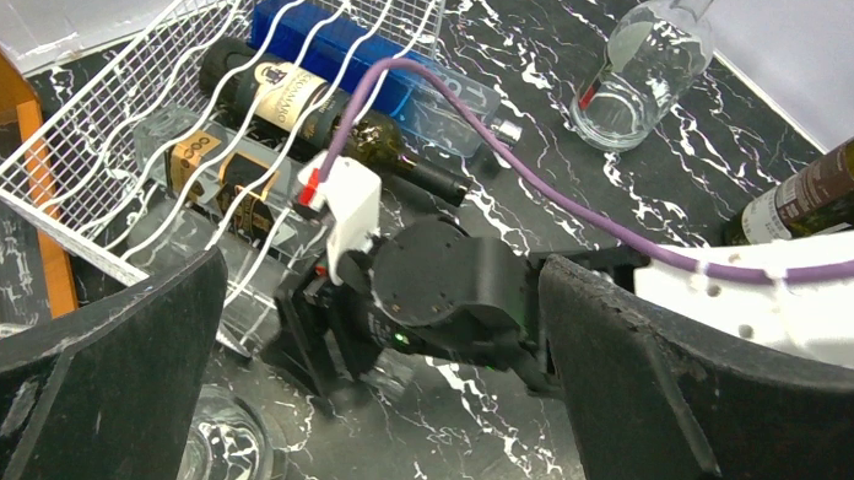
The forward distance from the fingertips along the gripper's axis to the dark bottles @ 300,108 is 31 cm.
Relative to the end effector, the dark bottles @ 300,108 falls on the left.
